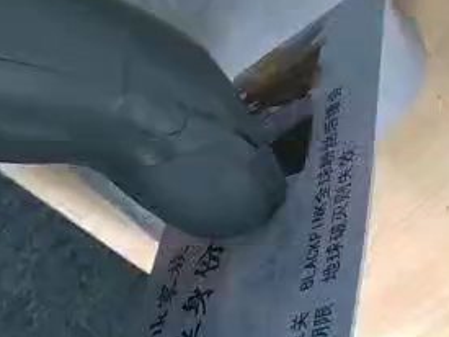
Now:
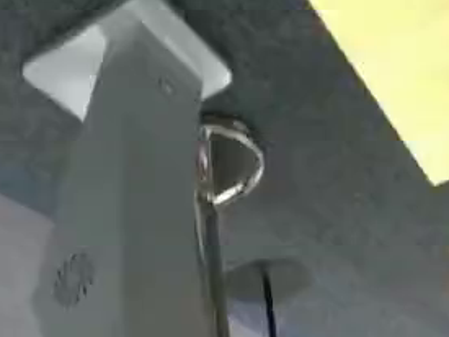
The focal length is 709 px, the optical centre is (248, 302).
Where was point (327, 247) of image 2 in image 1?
out of view
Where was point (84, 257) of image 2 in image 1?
out of view
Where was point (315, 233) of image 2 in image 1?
out of view
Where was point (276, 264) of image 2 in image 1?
out of view
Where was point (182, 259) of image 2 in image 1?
out of view
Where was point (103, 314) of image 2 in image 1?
out of view
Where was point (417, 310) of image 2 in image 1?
out of view
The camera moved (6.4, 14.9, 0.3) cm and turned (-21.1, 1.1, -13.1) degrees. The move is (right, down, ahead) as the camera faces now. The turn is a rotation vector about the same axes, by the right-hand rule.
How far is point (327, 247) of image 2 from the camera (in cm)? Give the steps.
Match in image 1: out of view, so can't triangulate
Depth ≈ 211.4 cm
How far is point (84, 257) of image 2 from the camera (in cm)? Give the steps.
Match in image 1: out of view, so can't triangulate
Depth ≈ 111.4 cm
